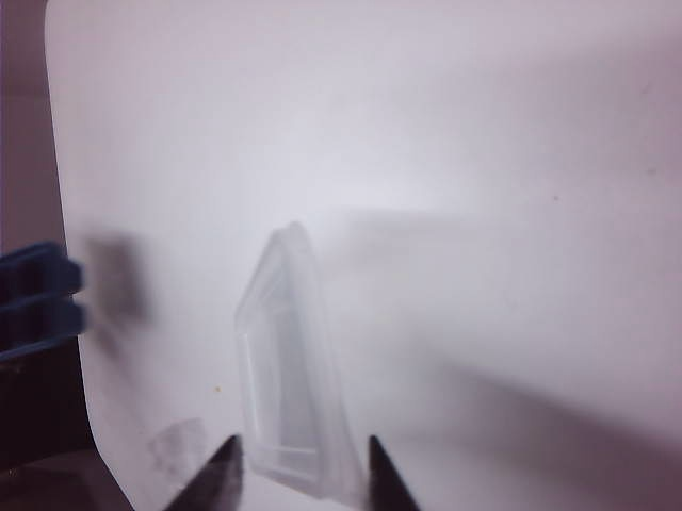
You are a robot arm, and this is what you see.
Q: Work out how far the spot at pixel <581, 482> is from the camera's viewpoint. Give it in metres. No need to be exact.
A: 0.11 m.
Q: So how far away from us is the spot at pixel <417, 482> in this picture (metres)? No need to be exact.
A: 0.15 m.
Q: Compute the depth of the spot at pixel <305, 397> in camera coordinates. Give it in metres. No need to be exact.
A: 0.19 m.
Q: Camera-to-spot at pixel <396, 167> range (metres)? No need to be exact.
A: 0.15 m.
Q: The spot at pixel <347, 95> or the spot at pixel <99, 215>, farther from camera?
A: The spot at pixel <99, 215>.
Q: How much is the distance from the spot at pixel <305, 397> to the spot at pixel <347, 95> (metres)? No need to be exact.
A: 0.12 m.
